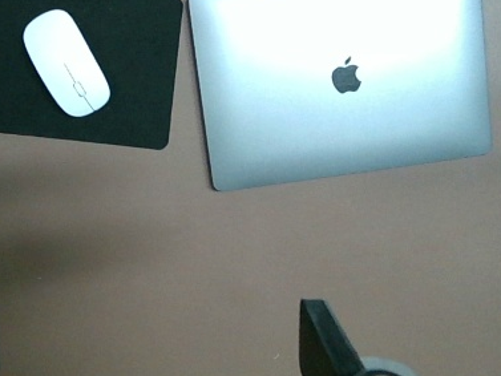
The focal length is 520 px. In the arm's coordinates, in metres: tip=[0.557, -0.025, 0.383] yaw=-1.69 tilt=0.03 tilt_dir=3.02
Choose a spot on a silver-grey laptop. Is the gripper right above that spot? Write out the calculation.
Silver-grey laptop: pixel (336, 73)
Where the gripper would land: (174, 134)
Gap right in the picture ≈ 0.171 m
Gap up in the picture ≈ 0.061 m
Picture right, in the arm's axes = (cos(yaw), sin(yaw)) = (cos(-1.69), sin(-1.69)) = (-0.119, -0.993)
Picture up, in the arm's axes = (-sin(yaw), cos(yaw)) = (0.993, -0.119)
Move = gap right · picture right + gap up · picture up = 0.171 · (-0.119, -0.993) + 0.061 · (0.993, -0.119) = (0.040, -0.177) m
New position = tip + move = (0.557, -0.025) + (0.040, -0.177) = (0.597, -0.202) m
Length of the move = √(0.040² + (-0.177)²) = 0.181 m
Lined up (within 0.02 m)? 0.181 ≥ 0.02, so no
